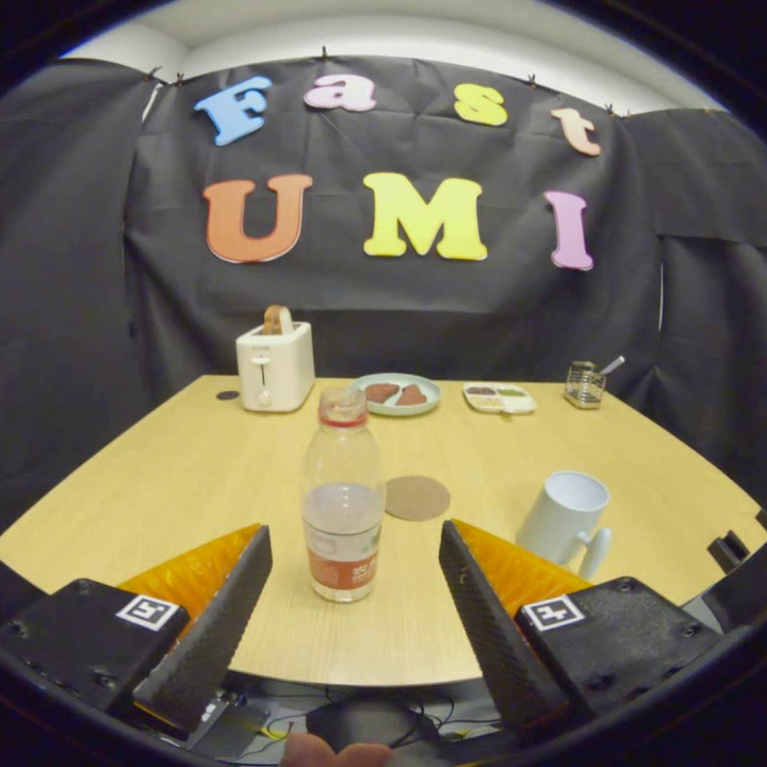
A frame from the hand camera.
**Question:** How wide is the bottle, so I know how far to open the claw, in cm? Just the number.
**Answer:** 5.0

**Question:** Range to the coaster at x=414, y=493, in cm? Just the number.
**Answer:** 42.4

